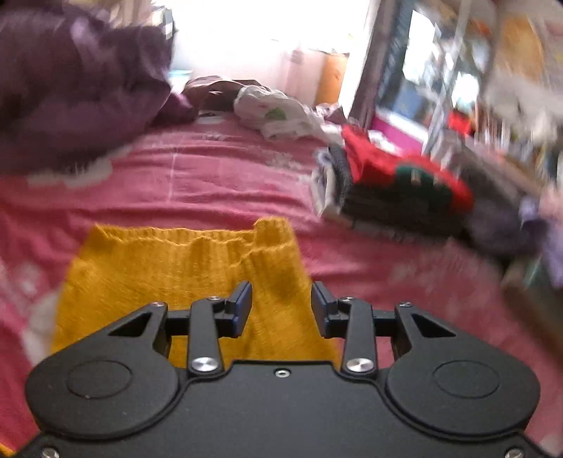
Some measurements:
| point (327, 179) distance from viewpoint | 39.8 cm. |
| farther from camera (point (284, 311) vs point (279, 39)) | Point (279, 39). |
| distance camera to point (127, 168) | 38.7 cm. |
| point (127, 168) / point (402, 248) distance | 45.5 cm. |
